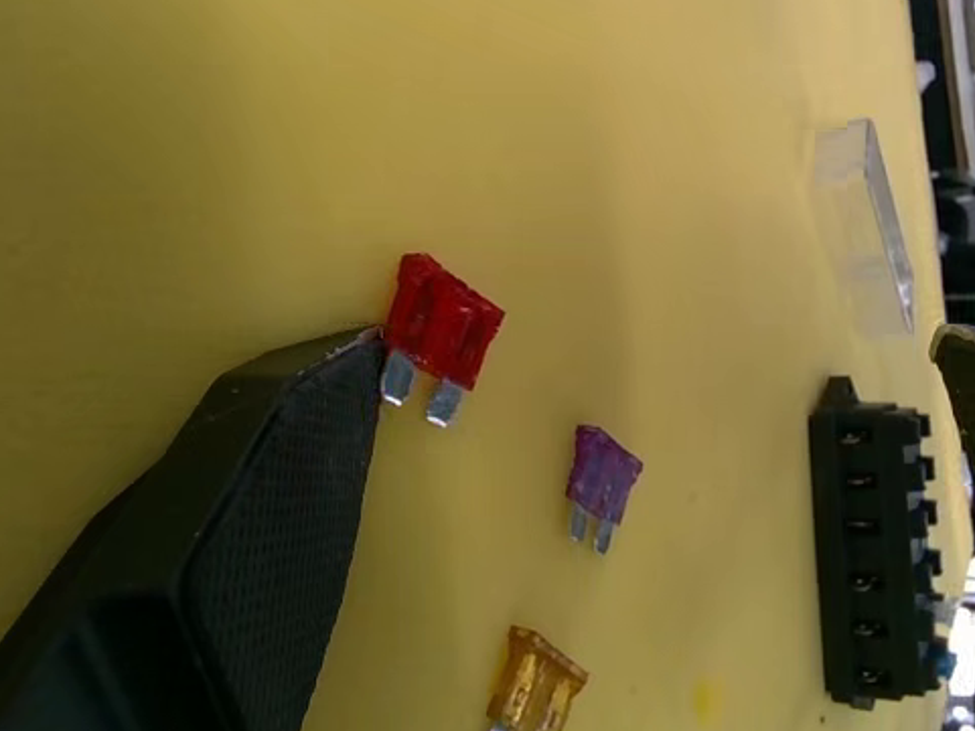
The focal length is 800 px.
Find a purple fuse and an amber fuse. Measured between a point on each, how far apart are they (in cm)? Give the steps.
Purple fuse: pixel (601, 474), depth: about 13.5 cm
Amber fuse: pixel (538, 691), depth: about 11.4 cm
Offset across the image: about 2.8 cm
Depth offset = 13.5 - 11.4 = 2.1 cm
Distance = sqrt(offset across the image^2 + depth offset^2) = sqrt(2.8^2 + 2.1^2) = 3.5 cm
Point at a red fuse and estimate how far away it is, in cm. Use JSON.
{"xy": [440, 325], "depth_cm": 10.3}
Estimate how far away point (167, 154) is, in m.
0.076
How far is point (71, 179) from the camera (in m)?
0.069
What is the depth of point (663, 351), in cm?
16.5
